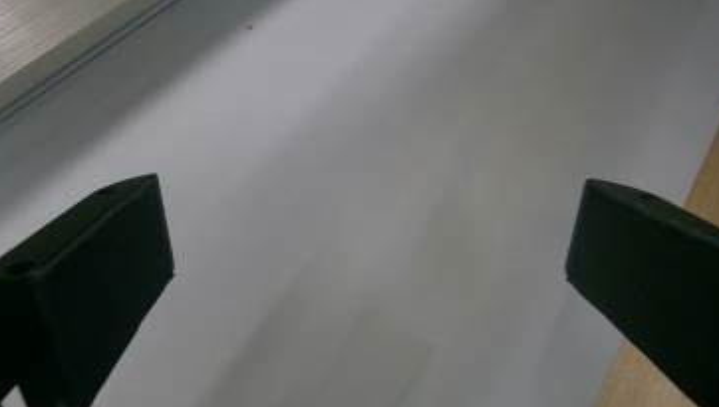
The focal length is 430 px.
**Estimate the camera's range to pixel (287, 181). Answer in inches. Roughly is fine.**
Around 6 in.

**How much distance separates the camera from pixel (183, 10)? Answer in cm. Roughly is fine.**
It's roughly 21 cm from the lens.

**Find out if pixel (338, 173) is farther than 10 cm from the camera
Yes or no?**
Yes.

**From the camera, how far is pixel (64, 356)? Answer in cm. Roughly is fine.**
It's about 6 cm away.

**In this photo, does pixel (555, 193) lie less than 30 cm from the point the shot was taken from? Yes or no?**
Yes.

